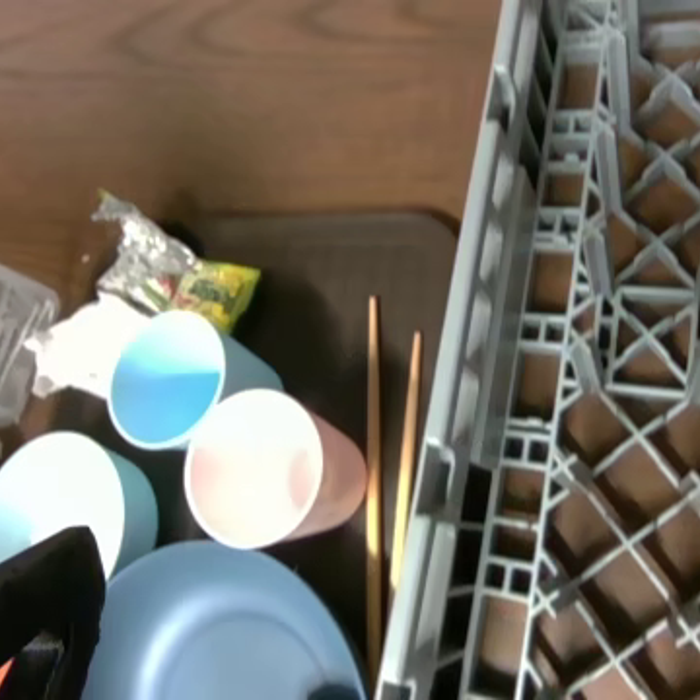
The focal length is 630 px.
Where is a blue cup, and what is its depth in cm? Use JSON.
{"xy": [183, 366], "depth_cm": 37.9}
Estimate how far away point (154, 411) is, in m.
0.364
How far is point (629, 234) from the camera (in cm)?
36.3
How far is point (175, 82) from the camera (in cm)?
54.3
